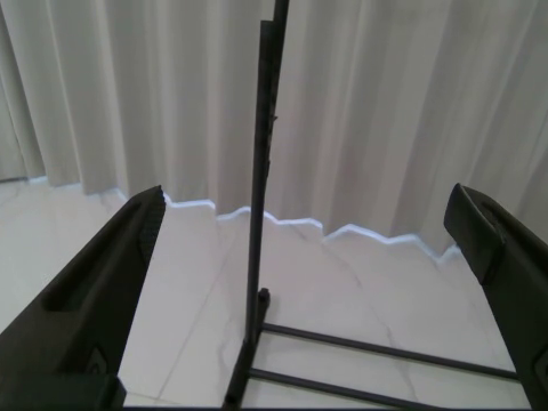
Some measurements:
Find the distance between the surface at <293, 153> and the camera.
Approx. 1.31 meters.
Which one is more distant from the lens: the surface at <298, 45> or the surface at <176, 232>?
The surface at <176, 232>.
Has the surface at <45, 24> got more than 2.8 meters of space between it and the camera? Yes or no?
No.
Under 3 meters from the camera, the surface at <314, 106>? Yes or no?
Yes.
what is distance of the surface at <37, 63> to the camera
Approx. 1.28 meters.
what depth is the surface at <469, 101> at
Approx. 1.13 meters.
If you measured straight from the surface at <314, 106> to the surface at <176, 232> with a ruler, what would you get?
Approx. 0.65 meters.
